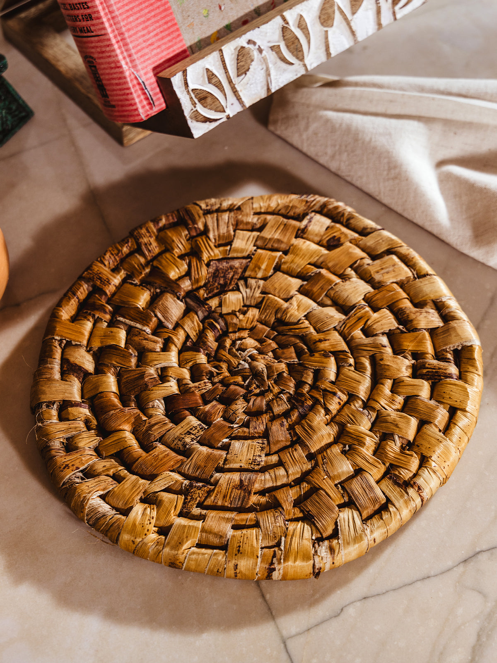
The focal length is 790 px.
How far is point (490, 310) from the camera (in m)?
0.60
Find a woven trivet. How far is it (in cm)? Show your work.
Position in the image: (256, 387)
Edges: (38, 417), (478, 357)
Size in the image = √((478 - 38)² + (417 - 357)²) = 444 px
Actual size ≈ 29.5 cm
Depth = focal length × actual size / size in the image = 790 × 29.5 / 444 = 52.5 cm
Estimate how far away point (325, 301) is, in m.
0.56
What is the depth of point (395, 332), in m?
0.54
